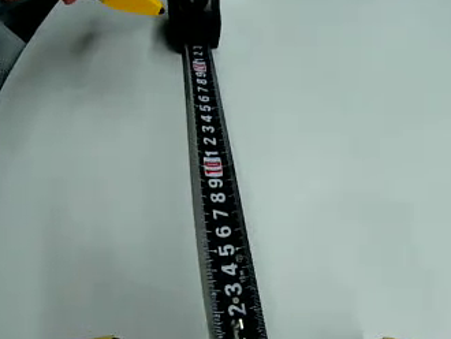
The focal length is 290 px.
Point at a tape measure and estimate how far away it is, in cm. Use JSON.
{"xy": [237, 323], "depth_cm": 12.5}
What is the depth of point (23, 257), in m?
0.15
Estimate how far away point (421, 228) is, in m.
0.16
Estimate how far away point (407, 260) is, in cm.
15.5
